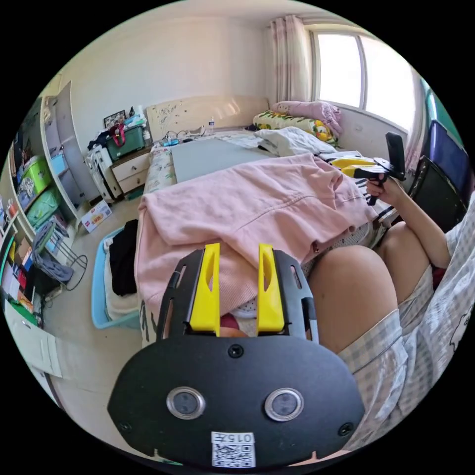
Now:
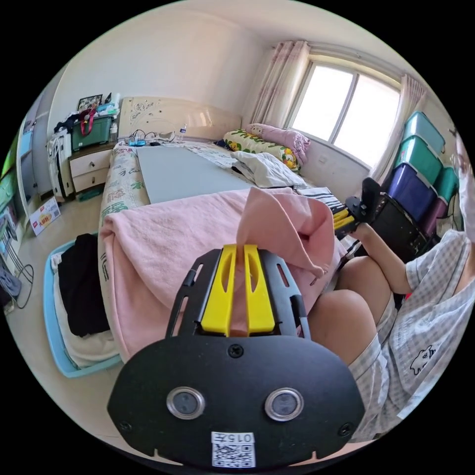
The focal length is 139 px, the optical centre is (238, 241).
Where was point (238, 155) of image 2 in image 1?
[260, 133]
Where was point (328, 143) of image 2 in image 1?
[359, 109]
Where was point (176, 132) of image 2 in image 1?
[205, 126]
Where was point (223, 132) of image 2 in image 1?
[252, 116]
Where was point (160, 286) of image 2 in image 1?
[166, 230]
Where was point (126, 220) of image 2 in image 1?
[154, 195]
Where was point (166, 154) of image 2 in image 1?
[196, 146]
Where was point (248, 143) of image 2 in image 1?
[277, 122]
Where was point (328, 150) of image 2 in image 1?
[361, 117]
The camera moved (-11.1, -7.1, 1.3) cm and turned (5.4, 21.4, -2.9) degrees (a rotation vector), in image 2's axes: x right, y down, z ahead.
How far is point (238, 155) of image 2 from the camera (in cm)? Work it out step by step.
In image 1: (260, 133)
Lens distortion: too large to triangulate
Depth: about 79.2 cm
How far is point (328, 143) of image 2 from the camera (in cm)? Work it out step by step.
In image 1: (359, 109)
Lens distortion: too large to triangulate
Depth: about 142.6 cm
